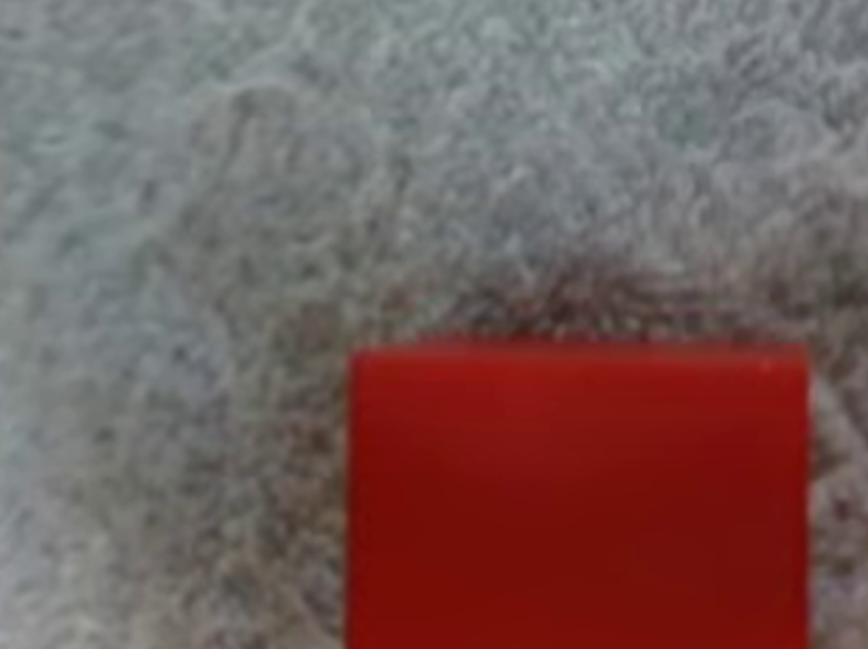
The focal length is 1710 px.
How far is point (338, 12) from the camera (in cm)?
17.6
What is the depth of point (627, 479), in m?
0.132
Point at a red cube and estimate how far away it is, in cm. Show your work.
Location: (580, 518)
Edge pixels: (350, 591), (805, 600)
Apparent size = sqrt((805 - 350)**2 + (600 - 591)**2) = 455 px
Physical size ~ 3.5 cm
Depth = focal length * physical size / apparent size = 1710 * 3.5 / 455 = 13.2 cm
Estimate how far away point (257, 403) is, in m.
0.177
